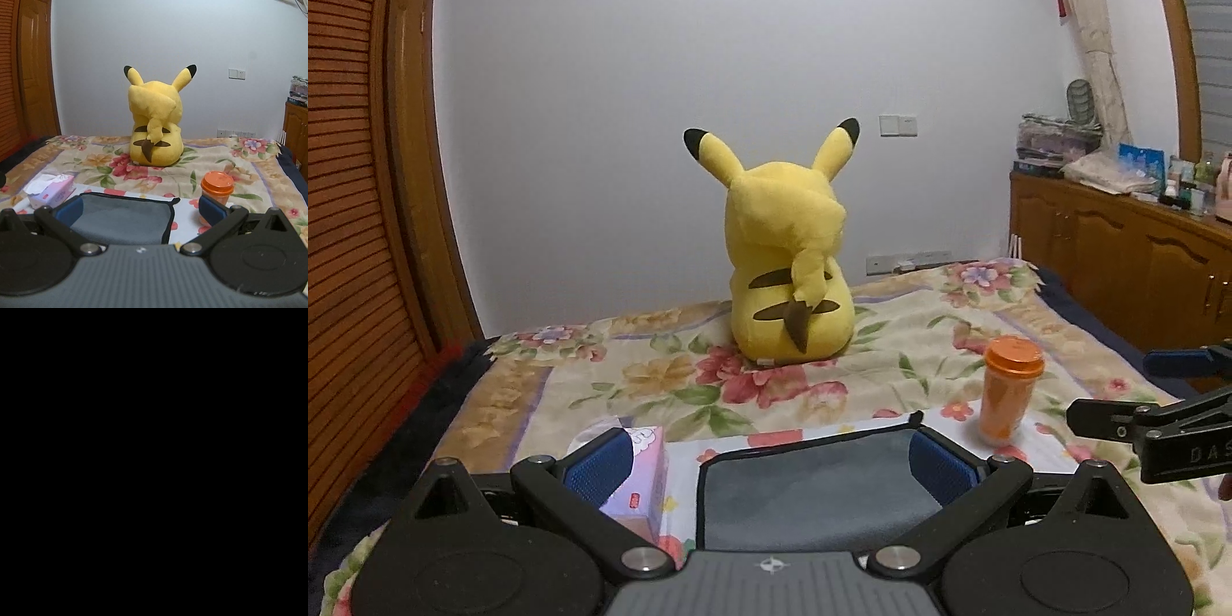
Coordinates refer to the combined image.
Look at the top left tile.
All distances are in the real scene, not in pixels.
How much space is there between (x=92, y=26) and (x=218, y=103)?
4.936ft

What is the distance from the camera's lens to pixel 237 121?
1591mm

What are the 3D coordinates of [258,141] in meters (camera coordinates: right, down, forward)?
(0.612, -0.072, 0.894)

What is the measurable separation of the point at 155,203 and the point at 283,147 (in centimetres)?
82.5

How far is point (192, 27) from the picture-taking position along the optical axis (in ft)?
4.224

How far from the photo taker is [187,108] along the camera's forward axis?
1.636m

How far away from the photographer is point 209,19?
48.20 inches

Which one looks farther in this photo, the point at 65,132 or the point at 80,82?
the point at 65,132

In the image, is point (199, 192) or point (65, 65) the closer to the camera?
point (199, 192)

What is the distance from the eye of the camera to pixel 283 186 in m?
0.563

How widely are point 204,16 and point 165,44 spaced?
1.642ft

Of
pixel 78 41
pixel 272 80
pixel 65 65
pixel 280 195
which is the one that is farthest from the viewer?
pixel 65 65

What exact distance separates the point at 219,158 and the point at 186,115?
3.143 ft

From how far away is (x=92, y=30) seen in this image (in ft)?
4.622

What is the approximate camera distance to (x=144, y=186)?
0.629 m

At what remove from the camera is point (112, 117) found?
179.4cm

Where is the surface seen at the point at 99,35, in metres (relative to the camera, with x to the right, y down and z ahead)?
(-0.526, -1.211, 1.428)
